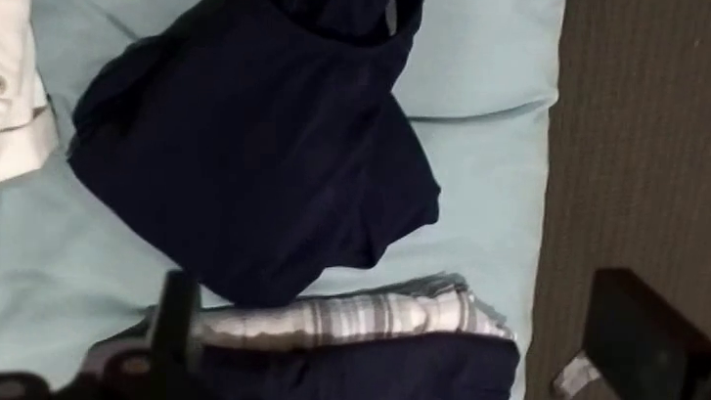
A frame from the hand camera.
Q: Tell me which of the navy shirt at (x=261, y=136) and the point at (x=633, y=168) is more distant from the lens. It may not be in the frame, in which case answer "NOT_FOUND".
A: The point at (x=633, y=168).
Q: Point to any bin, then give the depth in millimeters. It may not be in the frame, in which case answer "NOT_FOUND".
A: NOT_FOUND
